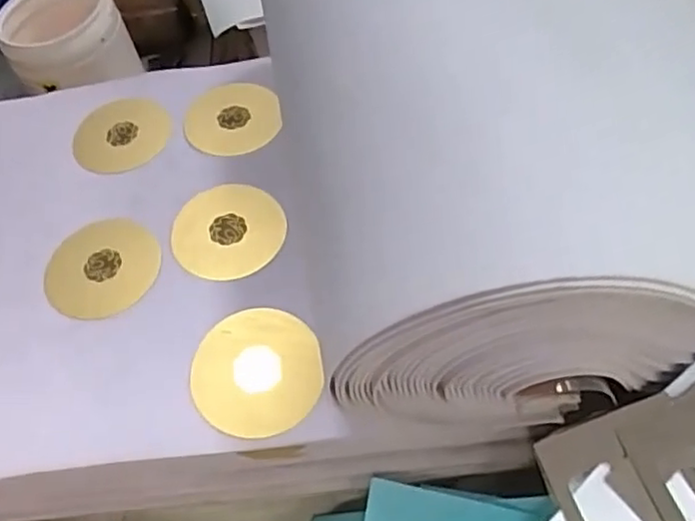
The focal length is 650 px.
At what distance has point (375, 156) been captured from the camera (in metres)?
0.49

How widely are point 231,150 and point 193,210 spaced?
0.166 ft

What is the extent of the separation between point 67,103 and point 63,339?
0.547 ft

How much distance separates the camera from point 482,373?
0.793 feet

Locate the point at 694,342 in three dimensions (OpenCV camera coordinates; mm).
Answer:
(147, 34, 295)

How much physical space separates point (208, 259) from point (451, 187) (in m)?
0.23

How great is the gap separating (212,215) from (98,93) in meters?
0.14

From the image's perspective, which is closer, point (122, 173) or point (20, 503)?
point (20, 503)

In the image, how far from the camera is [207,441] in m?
0.28

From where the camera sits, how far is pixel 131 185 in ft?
1.19

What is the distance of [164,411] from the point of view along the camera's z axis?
0.955ft

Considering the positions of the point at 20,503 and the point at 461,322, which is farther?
the point at 20,503

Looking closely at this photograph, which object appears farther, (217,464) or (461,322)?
(217,464)

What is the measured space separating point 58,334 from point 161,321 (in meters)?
0.05

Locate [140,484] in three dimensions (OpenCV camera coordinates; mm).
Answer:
(-95, 102, 301)

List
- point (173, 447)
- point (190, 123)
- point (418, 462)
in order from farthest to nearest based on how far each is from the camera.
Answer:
point (190, 123)
point (418, 462)
point (173, 447)

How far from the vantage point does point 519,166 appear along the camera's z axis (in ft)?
1.60

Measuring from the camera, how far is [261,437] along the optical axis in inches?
11.10

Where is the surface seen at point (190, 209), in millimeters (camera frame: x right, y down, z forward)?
(-85, -28, 344)

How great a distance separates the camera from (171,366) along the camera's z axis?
30.5 centimetres

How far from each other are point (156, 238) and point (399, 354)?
0.563ft

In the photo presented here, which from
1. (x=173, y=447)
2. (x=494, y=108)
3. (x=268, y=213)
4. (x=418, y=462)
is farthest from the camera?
(x=494, y=108)

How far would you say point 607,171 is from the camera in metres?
0.48
